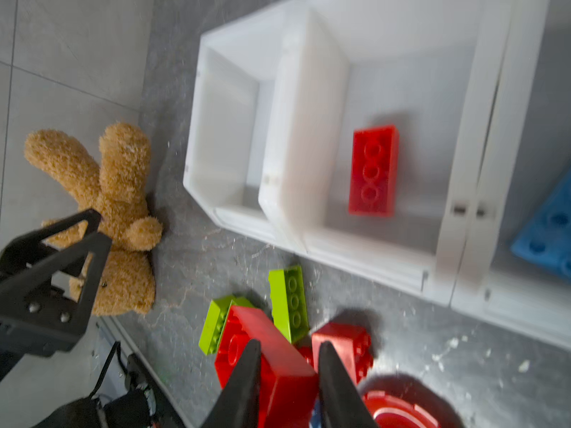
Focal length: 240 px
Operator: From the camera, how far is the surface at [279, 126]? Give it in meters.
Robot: It's roughly 0.167 meters from the lens.
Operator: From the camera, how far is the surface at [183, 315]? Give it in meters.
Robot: It's roughly 0.385 meters from the lens.
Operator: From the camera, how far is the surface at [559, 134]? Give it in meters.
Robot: It's roughly 0.133 meters from the lens.
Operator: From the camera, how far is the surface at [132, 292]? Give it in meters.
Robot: It's roughly 0.415 meters from the lens.
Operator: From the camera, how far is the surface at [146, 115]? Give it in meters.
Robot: It's roughly 0.491 meters from the lens.
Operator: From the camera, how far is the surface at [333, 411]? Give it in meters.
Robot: It's roughly 0.064 meters from the lens.
